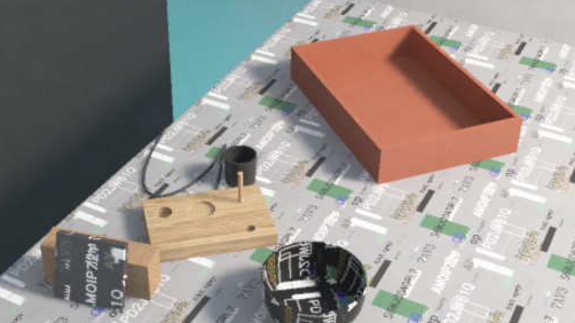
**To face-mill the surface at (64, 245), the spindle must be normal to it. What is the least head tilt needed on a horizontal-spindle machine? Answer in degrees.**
Approximately 19 degrees.

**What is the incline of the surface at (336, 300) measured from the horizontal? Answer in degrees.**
Approximately 0 degrees.

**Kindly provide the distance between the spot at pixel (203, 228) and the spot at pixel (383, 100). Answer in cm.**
Approximately 40 cm.

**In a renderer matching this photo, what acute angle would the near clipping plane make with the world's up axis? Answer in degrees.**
Approximately 36 degrees.

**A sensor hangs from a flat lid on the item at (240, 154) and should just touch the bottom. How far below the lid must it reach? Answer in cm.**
Approximately 4 cm.

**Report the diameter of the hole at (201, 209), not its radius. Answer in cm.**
Approximately 3 cm.

